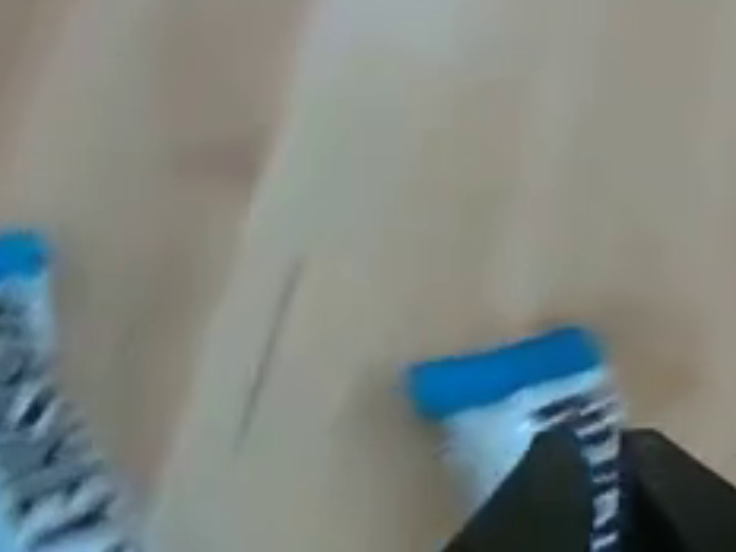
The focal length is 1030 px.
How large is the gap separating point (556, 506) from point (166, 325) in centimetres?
11.5

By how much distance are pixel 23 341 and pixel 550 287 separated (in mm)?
91

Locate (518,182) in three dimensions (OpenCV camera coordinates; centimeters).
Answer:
(3.0, -1.8, 20.1)

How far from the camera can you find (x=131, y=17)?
0.691 ft

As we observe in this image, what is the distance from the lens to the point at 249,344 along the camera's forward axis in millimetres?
188

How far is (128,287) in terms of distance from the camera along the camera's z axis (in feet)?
0.626

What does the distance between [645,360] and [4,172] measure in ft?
0.397

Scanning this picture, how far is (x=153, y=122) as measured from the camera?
20.3 centimetres

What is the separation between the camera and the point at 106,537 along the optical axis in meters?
0.163

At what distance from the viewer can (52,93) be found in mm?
204

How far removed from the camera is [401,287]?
7.58 inches

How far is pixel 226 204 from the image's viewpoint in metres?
0.197

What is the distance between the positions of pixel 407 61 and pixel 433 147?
0.019 meters

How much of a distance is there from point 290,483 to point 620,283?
0.071 meters

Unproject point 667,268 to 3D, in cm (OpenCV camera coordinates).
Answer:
(5.8, -0.2, 19.6)

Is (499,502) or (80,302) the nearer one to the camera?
(499,502)

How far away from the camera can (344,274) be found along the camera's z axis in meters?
0.193

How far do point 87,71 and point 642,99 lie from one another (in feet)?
0.355

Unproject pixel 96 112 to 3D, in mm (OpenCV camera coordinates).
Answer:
(-49, -30, 203)

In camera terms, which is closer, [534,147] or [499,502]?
[499,502]
